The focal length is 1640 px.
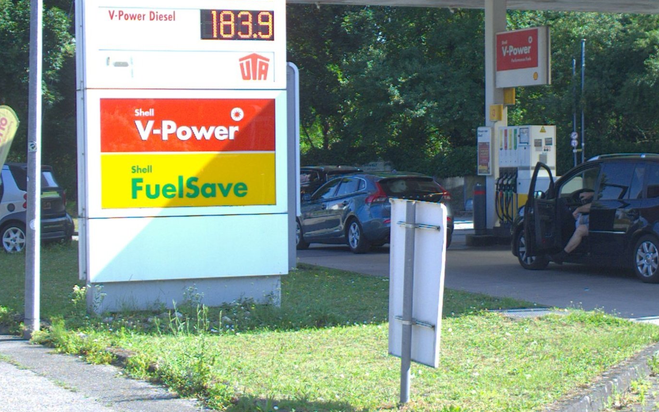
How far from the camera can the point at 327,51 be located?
47.8 meters

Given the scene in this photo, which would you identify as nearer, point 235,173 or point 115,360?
point 115,360

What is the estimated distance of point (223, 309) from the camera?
16.0 metres

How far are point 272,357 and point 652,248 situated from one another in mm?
8890

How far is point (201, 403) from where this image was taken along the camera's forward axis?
1100 centimetres

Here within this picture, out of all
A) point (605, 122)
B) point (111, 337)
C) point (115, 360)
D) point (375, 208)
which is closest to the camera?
point (115, 360)

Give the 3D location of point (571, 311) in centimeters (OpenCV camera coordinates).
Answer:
(239, 103, 1615)

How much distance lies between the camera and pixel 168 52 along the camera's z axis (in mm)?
15683

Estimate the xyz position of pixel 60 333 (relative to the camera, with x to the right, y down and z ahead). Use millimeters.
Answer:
(-2439, 1144, 14875)

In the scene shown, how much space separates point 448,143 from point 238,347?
36140mm

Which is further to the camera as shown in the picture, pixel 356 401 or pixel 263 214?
pixel 263 214

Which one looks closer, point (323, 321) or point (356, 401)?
point (356, 401)

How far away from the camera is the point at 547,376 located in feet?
39.4

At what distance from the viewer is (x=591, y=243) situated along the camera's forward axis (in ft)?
71.2

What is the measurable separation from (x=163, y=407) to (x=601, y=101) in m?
35.0

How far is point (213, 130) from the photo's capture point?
1586 cm

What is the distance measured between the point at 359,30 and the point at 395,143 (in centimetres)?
348

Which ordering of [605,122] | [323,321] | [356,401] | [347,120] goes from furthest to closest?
[347,120] → [605,122] → [323,321] → [356,401]

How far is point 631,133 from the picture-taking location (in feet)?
156

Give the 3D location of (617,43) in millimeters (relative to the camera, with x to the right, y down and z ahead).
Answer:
(7967, -4457, 45461)

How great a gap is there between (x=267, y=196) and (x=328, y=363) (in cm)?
379

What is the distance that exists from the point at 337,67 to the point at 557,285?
95.5ft

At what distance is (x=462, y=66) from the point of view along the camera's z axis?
47774 millimetres
